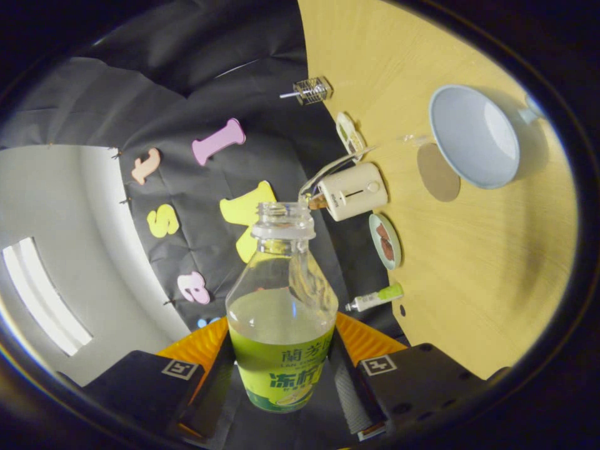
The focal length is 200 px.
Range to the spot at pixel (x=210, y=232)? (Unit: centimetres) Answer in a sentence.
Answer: In camera coordinates, the spot at pixel (x=210, y=232) has a depth of 92.4 cm.
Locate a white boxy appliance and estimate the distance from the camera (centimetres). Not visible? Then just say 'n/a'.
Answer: (x=354, y=190), 49.9 cm
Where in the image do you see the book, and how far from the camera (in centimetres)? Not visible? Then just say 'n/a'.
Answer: n/a
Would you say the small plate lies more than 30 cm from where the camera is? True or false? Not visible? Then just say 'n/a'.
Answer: true
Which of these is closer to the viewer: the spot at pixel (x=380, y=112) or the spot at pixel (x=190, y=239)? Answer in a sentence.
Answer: Of the two, the spot at pixel (x=380, y=112) and the spot at pixel (x=190, y=239), the one nearest the camera is the spot at pixel (x=380, y=112).
